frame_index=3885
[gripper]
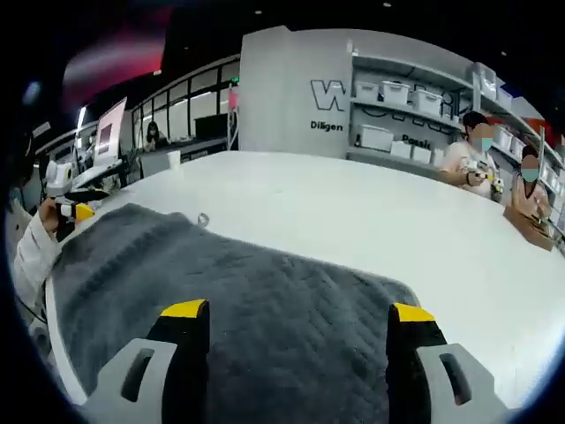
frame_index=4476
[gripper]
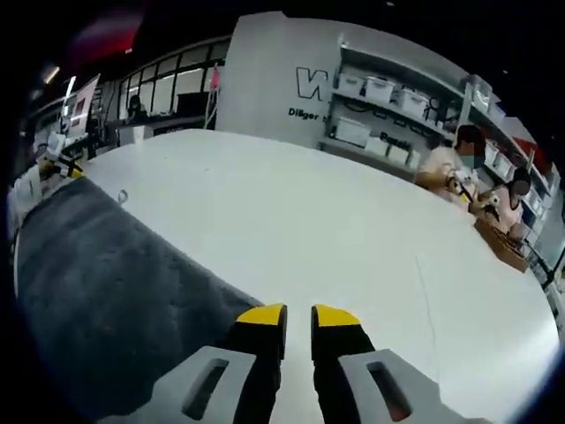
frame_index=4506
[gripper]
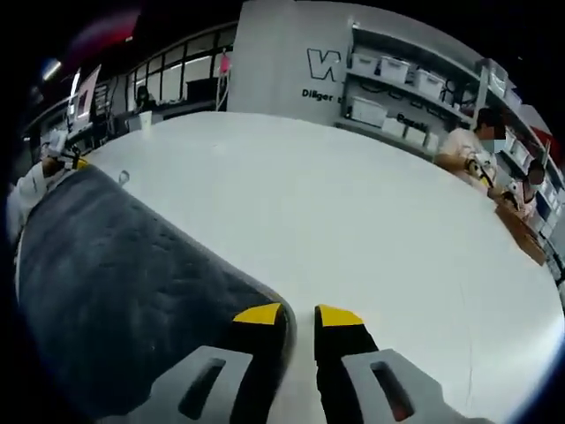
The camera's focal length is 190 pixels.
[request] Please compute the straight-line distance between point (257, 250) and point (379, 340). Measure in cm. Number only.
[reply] 13
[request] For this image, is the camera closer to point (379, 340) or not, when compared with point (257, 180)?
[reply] yes
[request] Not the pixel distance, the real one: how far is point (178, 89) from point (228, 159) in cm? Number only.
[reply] 468
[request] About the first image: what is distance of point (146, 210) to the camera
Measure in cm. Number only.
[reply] 36
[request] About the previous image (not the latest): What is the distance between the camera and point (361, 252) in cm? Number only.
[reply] 27
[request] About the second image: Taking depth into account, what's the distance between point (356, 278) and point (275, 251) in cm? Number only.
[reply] 11
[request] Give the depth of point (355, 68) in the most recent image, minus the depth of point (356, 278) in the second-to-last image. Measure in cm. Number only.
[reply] 119
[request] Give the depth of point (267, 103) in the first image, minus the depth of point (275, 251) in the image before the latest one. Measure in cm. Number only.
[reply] 217
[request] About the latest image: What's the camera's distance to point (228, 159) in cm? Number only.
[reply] 33
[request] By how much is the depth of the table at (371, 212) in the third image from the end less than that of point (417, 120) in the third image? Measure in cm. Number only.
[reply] 140
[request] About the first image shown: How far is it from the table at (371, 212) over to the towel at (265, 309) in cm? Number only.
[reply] 31
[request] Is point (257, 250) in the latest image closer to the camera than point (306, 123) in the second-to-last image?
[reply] yes
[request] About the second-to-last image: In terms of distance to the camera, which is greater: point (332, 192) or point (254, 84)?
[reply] point (254, 84)
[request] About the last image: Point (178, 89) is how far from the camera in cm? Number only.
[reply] 298
